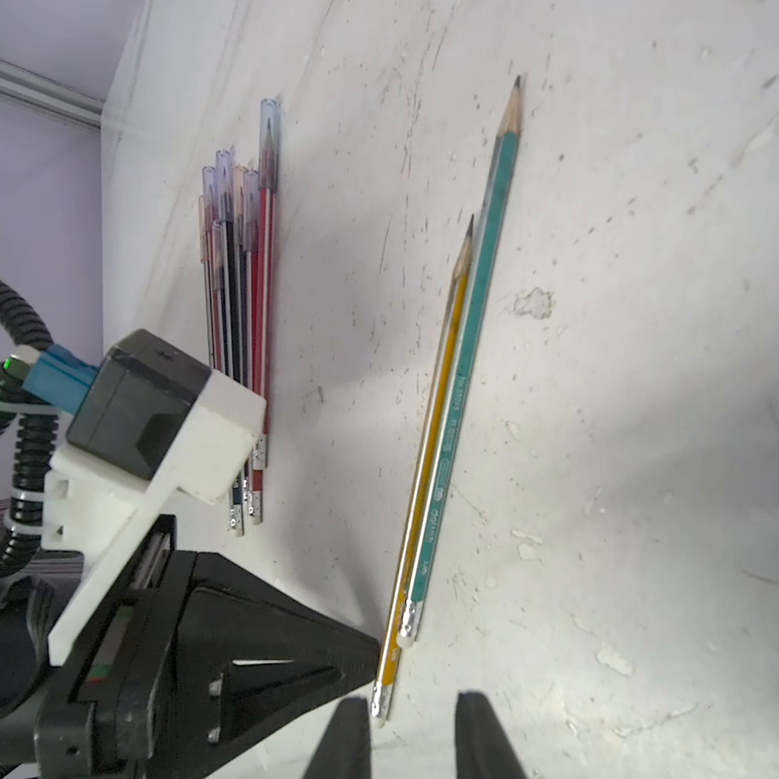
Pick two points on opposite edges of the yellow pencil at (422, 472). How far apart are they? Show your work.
Actual size ≈ 19.0 cm
Opposite edges: (376, 724), (470, 220)
Apparent size = √((470 - 376)² + (724 - 220)²) = 513 px
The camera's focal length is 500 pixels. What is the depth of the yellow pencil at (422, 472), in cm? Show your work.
Depth = focal length × actual size / apparent size = 500 × 19.0 / 513 = 18.5 cm
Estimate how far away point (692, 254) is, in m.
0.12
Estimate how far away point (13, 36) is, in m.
0.61
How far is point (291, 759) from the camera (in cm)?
27.1
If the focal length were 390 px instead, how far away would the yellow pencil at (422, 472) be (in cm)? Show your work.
Depth = focal length × actual size / apparent size = 390 × 19.0 / 513 = 14.4 cm
